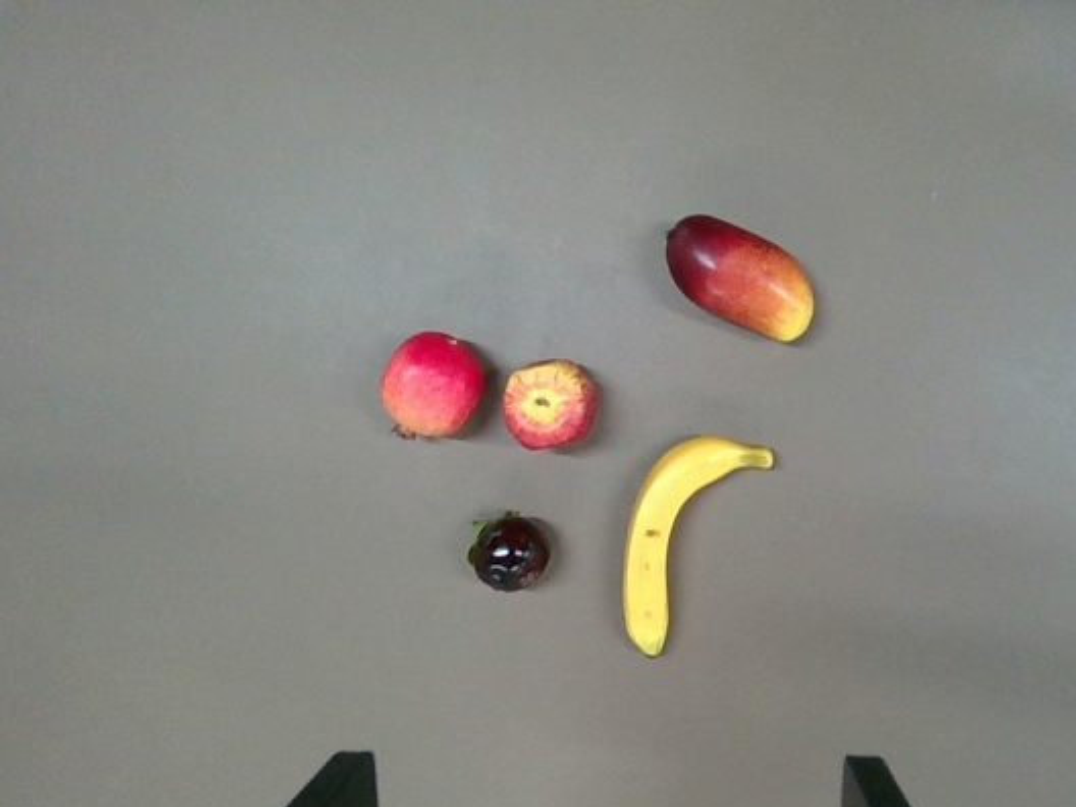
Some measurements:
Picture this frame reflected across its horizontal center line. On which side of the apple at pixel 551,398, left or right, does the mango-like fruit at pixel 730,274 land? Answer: right
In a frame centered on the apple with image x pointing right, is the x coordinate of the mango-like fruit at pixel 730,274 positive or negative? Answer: positive
